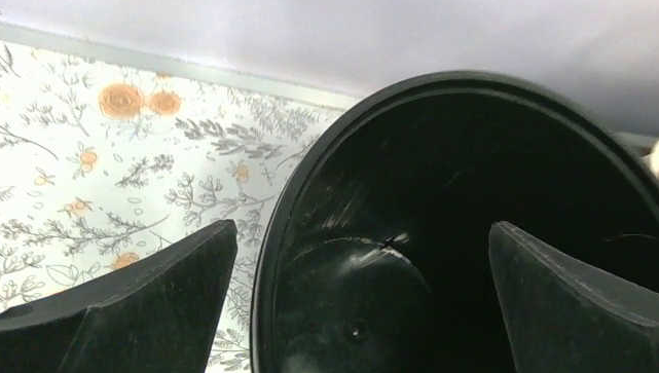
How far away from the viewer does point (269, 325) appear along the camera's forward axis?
169 mm

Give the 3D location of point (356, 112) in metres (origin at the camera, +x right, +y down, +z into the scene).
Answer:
(0.013, -0.035, 0.206)

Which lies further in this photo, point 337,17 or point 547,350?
point 337,17

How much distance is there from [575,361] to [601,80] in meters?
0.476

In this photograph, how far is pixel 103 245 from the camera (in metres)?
0.404

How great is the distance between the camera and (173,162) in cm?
44.3

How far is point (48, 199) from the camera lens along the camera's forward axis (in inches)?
15.97

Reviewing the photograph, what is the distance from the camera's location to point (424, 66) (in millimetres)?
464

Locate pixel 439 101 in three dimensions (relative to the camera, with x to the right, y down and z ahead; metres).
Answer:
(0.058, -0.045, 0.228)

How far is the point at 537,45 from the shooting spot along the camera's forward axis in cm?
41.8

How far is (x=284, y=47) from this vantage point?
1.503 ft

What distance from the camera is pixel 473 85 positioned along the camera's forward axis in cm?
22.1

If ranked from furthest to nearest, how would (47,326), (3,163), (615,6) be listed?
(3,163)
(615,6)
(47,326)

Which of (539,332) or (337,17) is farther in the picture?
(337,17)

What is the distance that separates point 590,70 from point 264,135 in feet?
1.167

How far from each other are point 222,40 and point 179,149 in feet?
0.390

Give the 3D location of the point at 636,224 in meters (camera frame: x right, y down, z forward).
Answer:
(0.177, 0.022, 0.237)

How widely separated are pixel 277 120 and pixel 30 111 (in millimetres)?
225

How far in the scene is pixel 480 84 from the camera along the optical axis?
0.222 m

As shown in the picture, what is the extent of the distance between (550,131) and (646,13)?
0.229 metres

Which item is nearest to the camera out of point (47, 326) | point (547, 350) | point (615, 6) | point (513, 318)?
point (47, 326)

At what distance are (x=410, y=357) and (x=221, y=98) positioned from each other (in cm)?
32.3
